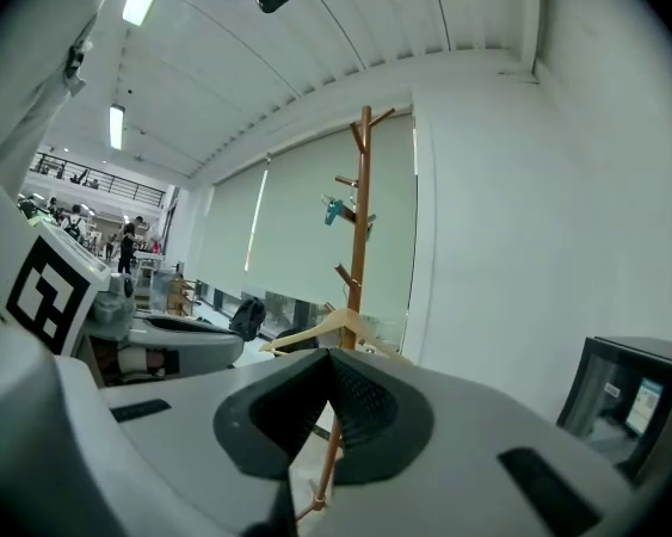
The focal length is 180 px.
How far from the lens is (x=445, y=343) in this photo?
0.763 meters

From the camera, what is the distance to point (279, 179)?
1.943 meters

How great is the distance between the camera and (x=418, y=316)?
0.846m

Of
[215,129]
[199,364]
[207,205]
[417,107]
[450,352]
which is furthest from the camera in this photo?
[207,205]

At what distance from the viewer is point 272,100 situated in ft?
4.962

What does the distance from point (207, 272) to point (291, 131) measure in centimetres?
263.9

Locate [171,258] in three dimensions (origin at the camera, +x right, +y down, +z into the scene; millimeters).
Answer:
(-4279, -232, 3653)

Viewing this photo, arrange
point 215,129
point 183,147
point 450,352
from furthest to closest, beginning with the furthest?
point 183,147
point 215,129
point 450,352

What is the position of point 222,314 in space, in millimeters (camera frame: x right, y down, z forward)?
(-1808, 752, 2543)

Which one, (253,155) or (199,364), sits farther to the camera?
(253,155)

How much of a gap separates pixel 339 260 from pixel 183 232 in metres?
4.281

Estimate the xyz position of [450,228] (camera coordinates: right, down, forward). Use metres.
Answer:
(0.576, -0.196, 0.810)

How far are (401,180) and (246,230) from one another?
1.933 meters

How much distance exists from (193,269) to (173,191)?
269.1 centimetres

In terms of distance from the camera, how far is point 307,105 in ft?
4.799

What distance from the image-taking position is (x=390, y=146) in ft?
4.102

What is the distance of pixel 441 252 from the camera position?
0.823 meters

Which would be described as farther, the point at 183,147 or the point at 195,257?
the point at 195,257

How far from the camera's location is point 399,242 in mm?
1167

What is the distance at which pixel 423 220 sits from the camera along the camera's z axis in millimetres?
884

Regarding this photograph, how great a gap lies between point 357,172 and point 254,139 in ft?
5.748

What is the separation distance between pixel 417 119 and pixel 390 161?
1.207 feet

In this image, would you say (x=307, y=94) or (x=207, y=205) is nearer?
(x=307, y=94)
